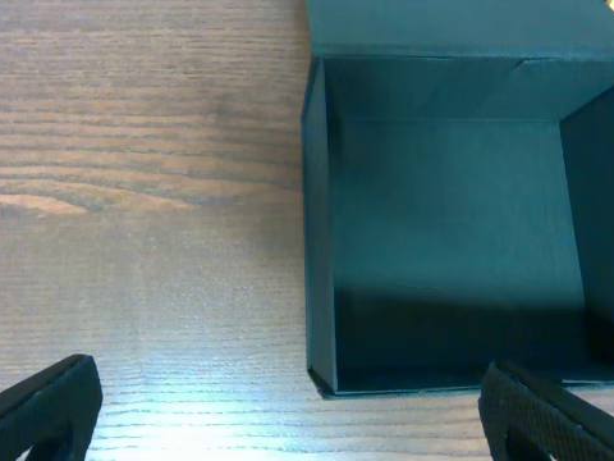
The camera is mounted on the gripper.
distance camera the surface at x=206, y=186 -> About 0.291 metres.
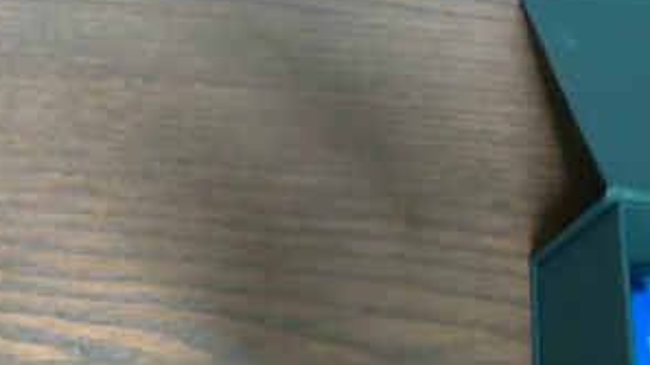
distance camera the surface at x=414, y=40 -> About 0.397 metres.
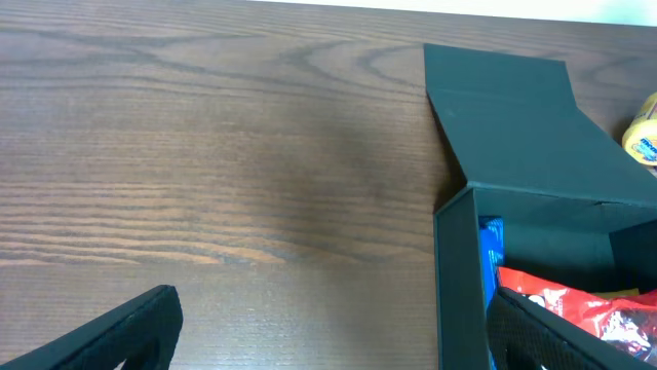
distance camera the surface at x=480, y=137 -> About 0.332 metres.
